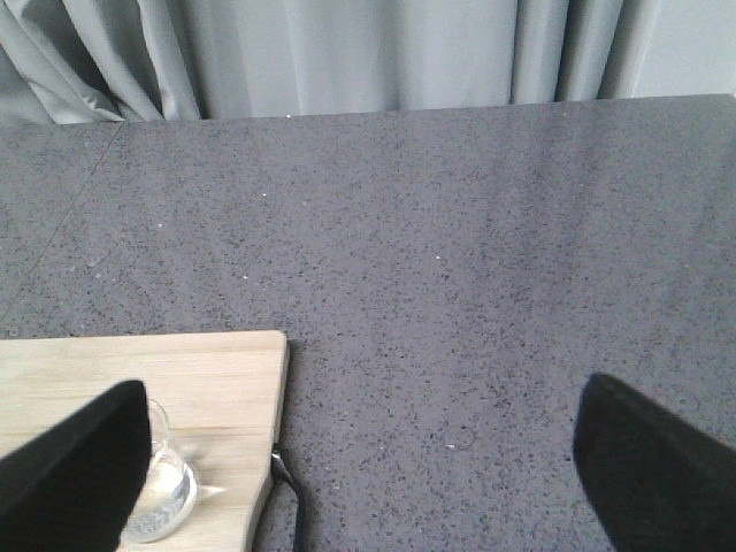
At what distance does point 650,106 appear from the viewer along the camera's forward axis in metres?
0.606

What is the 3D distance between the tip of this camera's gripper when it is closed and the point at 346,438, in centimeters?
23.3

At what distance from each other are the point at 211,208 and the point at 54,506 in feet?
1.475

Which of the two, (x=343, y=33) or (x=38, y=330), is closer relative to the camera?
(x=38, y=330)

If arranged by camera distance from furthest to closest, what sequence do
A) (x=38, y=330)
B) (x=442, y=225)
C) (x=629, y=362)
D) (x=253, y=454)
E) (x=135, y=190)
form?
(x=135, y=190), (x=442, y=225), (x=38, y=330), (x=629, y=362), (x=253, y=454)

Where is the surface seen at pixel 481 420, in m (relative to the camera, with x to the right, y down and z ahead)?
(0.066, 0.095, 0.343)

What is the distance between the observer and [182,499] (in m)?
0.293

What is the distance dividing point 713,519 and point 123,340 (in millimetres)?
369

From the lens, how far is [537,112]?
61.0cm

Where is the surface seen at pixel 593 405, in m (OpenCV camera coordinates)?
(0.043, 0.027, 0.110)

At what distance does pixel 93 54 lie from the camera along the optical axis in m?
0.578

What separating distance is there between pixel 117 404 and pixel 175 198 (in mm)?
455

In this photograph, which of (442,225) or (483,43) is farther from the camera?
(483,43)

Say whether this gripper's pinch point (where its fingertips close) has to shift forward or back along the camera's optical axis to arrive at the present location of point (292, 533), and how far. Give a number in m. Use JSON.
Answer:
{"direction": "forward", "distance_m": 0.182}

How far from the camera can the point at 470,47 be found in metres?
0.587

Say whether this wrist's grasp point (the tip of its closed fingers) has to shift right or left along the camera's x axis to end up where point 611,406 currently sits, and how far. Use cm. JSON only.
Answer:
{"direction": "right", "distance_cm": 4.3}

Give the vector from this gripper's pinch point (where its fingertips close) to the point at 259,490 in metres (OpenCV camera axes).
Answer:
(-0.060, 0.087, 0.181)

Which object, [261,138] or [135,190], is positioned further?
[261,138]

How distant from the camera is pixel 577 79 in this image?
0.615 metres

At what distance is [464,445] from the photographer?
33.2 centimetres

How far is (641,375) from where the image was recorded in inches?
14.21

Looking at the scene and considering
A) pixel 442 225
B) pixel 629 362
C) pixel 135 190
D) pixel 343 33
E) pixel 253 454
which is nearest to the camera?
pixel 253 454

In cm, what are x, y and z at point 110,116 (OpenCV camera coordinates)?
(-29.1, -16.4, 63.3)

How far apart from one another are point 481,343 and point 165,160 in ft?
1.236

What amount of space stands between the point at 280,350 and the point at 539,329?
0.179 meters

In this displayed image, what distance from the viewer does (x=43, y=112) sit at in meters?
0.642

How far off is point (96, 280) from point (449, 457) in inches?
12.09
